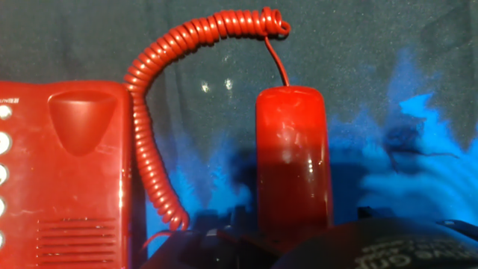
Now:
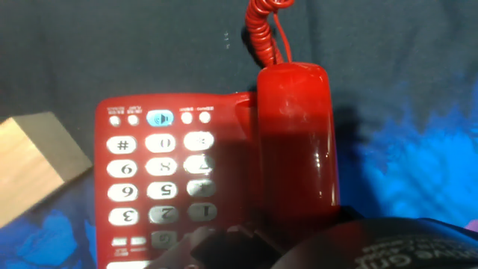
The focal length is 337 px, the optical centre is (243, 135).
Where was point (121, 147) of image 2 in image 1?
out of view
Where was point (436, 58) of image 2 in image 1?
[335, 47]
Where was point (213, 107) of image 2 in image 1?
[18, 100]
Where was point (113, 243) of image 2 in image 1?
out of view
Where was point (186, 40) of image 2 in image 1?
[7, 17]
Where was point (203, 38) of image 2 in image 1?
[29, 14]
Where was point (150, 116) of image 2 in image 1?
out of view
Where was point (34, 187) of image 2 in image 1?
out of view
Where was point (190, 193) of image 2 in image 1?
out of view
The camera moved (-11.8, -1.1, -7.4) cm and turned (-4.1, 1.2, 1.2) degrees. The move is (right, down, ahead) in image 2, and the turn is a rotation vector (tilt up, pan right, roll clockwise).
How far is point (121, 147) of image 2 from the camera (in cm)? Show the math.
Same point in image 1: out of view, so can't triangulate
Depth by eye ~ 26.9 cm
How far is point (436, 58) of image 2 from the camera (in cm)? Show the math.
Same point in image 1: (335, 47)
Lens distortion: small
With the camera's turn undone = (335, 47) rotated by (4.1, -1.2, -1.2) degrees = (327, 19)
Disparity in x = 327 - 436 = -109 px
Pixels from centre = 327 - 243 = 84 px
Depth = (focal length * move right - pixels from centre * move ahead) / disparity = (337 * (-11.8) - 84 * (-7.4)) / (-109) = (-3976.6 - (-621.6)) / (-109) = -3355 / (-109) = 30.8 cm
